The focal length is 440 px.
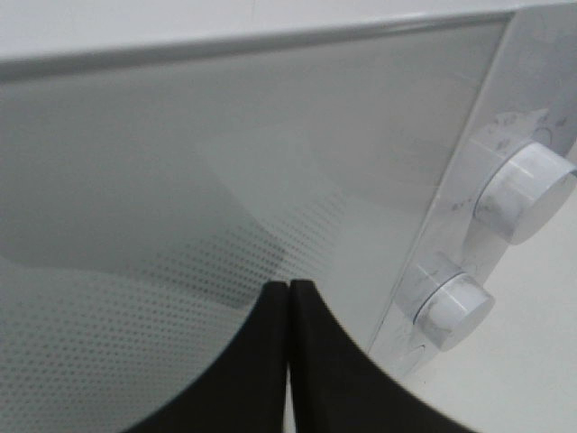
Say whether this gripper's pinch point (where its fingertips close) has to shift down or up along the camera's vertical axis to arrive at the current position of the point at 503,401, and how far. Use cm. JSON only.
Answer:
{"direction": "down", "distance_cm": 11.2}

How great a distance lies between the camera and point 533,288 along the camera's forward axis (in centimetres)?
38.8

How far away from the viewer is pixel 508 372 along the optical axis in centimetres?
33.1

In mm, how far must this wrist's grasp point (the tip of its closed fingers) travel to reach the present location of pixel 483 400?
265

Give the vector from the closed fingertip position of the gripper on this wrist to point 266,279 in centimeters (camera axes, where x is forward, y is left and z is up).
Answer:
(0.7, 0.6, 0.8)

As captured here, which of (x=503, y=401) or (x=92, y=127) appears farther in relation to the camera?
(x=503, y=401)

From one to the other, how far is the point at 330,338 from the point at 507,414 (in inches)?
11.43

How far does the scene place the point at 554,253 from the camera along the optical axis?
41.9 cm

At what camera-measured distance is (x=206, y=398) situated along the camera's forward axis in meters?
0.07

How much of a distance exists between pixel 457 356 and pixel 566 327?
0.324 feet

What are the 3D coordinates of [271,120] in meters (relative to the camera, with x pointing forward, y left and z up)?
(0.098, 0.003, 0.017)

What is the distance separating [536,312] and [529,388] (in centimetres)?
7.1

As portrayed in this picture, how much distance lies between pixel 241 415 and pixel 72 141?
0.05 metres

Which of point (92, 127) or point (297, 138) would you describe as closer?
point (92, 127)

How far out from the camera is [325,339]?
0.285 ft

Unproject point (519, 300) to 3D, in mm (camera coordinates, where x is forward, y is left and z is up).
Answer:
(377, -196, -87)

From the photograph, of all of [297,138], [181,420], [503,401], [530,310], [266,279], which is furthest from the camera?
[530,310]

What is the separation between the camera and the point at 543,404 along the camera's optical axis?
31.3cm

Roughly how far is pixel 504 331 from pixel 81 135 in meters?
0.37

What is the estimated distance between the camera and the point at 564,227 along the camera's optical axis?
1.463 ft

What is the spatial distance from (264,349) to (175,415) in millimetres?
24

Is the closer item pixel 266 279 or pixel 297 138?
pixel 297 138

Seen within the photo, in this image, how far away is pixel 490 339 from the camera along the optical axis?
349 mm

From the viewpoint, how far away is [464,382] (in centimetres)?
32.7

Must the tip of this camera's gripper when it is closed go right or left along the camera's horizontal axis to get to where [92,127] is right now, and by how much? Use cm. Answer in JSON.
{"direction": "left", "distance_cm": 3.3}

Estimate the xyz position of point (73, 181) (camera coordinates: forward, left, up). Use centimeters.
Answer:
(7.8, 3.7, 0.3)

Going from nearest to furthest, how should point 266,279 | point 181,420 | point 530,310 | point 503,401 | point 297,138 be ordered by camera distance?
point 181,420 < point 297,138 < point 266,279 < point 503,401 < point 530,310
